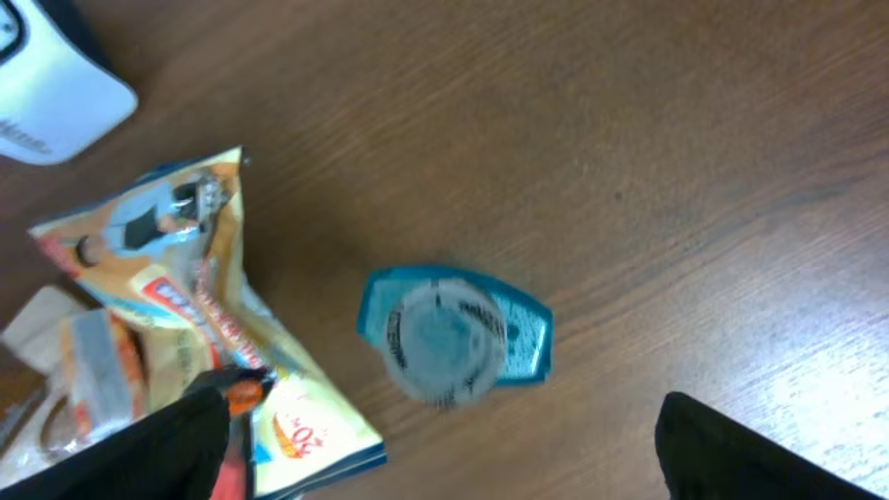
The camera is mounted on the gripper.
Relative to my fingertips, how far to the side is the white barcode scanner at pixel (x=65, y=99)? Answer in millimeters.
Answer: Left: 239 mm.
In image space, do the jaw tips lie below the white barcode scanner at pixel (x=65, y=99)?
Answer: Yes.
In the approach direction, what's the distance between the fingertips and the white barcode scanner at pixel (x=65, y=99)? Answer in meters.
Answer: 0.224 m.
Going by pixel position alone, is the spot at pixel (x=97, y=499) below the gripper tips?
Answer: Yes.
